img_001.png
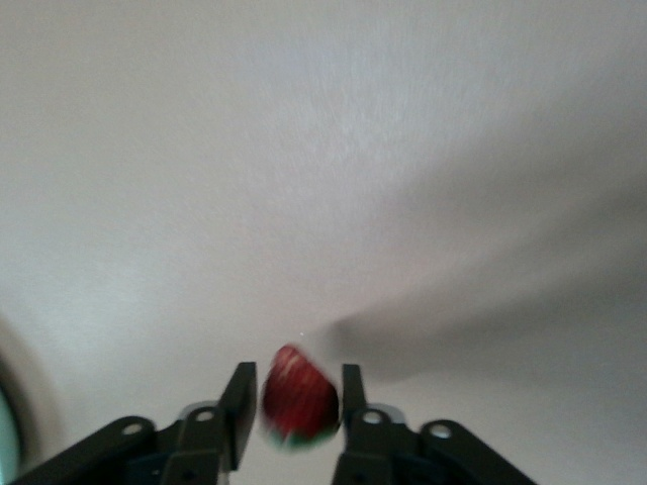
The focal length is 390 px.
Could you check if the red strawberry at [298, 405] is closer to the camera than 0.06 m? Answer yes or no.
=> No
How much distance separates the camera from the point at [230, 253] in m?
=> 0.201
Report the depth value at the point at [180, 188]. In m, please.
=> 0.202
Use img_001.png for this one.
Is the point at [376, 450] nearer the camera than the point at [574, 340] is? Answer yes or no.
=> Yes
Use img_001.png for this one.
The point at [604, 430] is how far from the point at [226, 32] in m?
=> 0.234
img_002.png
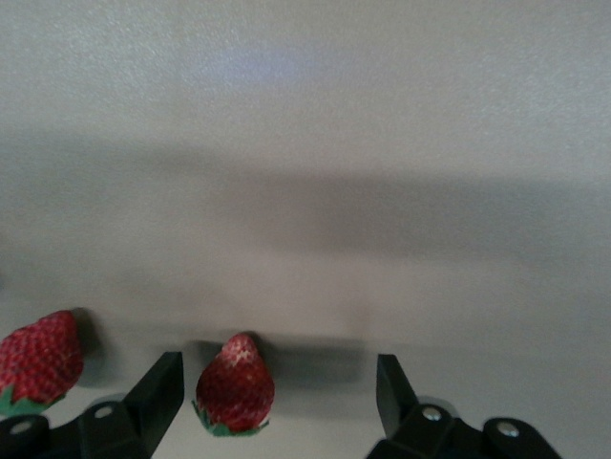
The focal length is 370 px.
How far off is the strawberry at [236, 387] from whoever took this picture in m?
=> 0.141
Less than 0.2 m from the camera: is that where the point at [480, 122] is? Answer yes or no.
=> Yes
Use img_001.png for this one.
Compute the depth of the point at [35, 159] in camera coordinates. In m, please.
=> 0.234
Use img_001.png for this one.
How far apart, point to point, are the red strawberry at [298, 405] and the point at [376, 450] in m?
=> 0.042
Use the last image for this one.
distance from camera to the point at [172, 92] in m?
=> 0.130
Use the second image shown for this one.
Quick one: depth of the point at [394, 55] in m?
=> 0.126
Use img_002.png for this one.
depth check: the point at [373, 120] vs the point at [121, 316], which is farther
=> point at [121, 316]
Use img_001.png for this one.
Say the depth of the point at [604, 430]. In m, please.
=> 0.158
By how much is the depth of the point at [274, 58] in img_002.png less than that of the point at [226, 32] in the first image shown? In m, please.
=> 0.048
